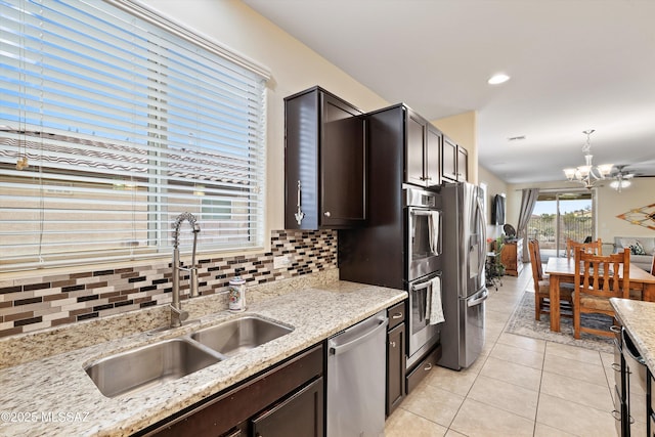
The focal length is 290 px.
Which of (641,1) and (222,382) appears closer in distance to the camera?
(222,382)

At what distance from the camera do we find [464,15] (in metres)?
1.86

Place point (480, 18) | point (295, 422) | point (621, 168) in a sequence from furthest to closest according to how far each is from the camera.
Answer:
point (621, 168), point (480, 18), point (295, 422)

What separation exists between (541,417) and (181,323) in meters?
2.44

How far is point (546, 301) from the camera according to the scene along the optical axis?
466 cm

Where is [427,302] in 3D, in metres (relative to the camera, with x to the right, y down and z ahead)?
(0.81, 0.68, 2.33)

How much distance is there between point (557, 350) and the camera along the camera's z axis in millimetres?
3008

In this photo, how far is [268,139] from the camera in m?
1.95

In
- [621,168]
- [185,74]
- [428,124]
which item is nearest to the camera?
[185,74]

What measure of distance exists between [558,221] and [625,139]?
5118 millimetres

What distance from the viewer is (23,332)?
105 cm

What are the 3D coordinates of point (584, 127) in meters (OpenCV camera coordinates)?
(3.57, -1.26, 3.99)

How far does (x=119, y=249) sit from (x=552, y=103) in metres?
4.18

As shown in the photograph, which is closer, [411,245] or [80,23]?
[80,23]

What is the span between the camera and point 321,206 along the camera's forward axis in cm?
185

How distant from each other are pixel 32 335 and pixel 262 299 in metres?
1.03

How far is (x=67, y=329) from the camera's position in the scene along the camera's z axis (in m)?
1.12

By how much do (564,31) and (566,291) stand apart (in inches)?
125

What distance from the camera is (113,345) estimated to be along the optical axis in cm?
117

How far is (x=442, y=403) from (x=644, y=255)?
7.18 m

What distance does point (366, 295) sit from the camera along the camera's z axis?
1.95 m

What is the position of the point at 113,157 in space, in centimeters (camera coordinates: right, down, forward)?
(-96, -27, 129)
